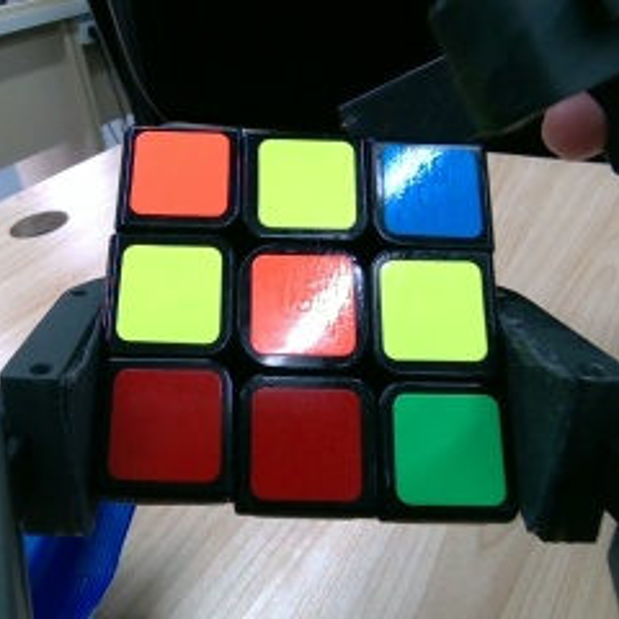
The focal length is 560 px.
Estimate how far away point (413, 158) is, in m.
0.088
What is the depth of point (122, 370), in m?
0.082
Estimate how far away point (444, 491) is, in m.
0.076
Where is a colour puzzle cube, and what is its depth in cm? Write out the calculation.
Location: (303, 385)
Endpoints: (106, 312), (495, 338)
Apparent size = √((495 − 106)² + (338 − 312)²) = 390 px
Real size ≈ 5.7 cm
Distance = focal length × real size ÷ apparent size = 560 × 5.7 ÷ 390 = 8.2 cm
